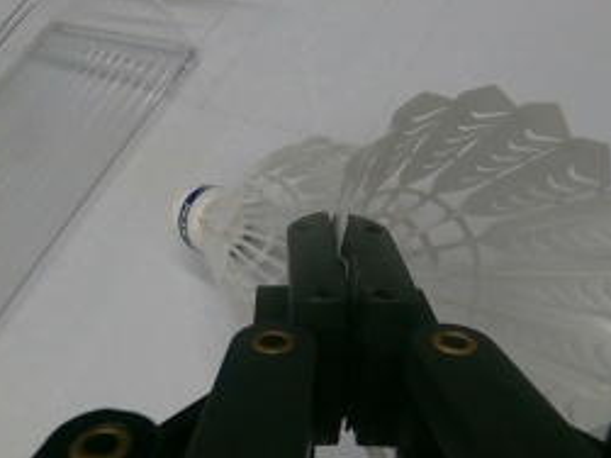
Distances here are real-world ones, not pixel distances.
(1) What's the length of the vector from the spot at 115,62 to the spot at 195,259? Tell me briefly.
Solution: Best guess: 15.6 cm.
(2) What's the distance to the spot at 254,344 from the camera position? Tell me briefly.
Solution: 7.4 cm from the camera.
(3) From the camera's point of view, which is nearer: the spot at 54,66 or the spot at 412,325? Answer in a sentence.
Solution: The spot at 412,325 is closer to the camera.
